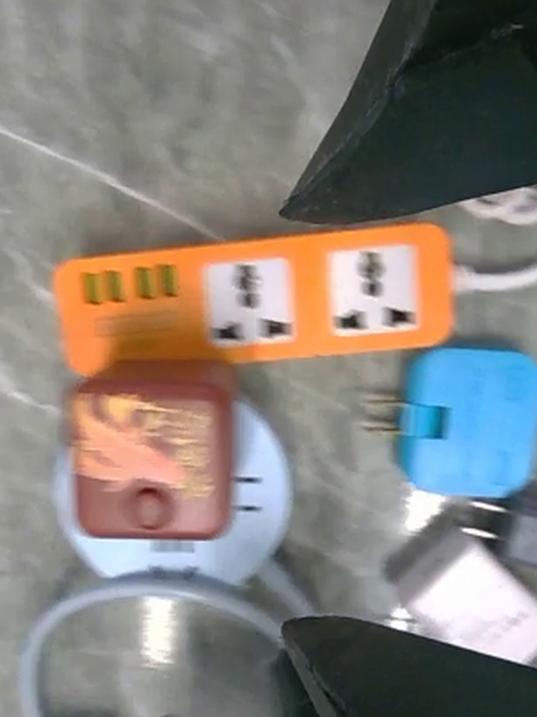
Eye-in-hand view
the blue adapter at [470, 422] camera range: 12 in
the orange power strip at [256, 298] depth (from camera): 11 in
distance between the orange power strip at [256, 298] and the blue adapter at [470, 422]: 4 in
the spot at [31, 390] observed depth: 13 in
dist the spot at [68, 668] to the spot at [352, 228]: 10 in
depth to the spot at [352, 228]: 11 in
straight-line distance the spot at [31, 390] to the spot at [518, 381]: 9 in
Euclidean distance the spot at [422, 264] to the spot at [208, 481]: 5 in
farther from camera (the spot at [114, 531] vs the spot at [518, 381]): The spot at [518, 381]
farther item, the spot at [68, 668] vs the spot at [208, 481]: The spot at [68, 668]
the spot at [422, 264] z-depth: 11 in
